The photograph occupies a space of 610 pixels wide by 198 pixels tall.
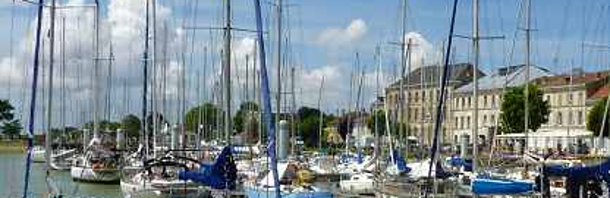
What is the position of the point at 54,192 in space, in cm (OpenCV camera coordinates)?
(-518, 196, 2395)

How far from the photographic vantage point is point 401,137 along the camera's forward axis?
70.1 meters

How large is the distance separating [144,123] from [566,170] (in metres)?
33.8

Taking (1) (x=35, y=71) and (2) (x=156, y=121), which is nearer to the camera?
(1) (x=35, y=71)

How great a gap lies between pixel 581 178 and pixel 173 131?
157 ft

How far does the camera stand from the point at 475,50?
4183 centimetres

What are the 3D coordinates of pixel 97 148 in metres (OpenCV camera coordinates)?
(-13.70, 3.34, 76.22)

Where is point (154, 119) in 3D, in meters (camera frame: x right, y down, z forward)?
(-8.30, 1.16, 63.51)

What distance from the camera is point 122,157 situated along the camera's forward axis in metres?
64.0

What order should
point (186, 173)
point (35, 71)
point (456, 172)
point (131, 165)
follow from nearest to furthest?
point (35, 71)
point (186, 173)
point (456, 172)
point (131, 165)

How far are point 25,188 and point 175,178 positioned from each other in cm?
2538

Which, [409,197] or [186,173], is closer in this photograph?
[186,173]

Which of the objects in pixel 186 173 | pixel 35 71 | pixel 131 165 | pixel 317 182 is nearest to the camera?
pixel 35 71

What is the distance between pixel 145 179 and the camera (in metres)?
51.4

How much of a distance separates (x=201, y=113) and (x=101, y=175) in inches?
422

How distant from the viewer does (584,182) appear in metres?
29.5

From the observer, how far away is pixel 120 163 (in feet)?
218

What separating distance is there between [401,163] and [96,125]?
23.9 m

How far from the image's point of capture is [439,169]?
4174cm

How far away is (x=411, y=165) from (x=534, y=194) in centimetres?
3099

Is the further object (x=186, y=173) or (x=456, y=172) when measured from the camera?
(x=456, y=172)

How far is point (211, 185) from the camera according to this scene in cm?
3304

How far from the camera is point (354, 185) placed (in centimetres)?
5631
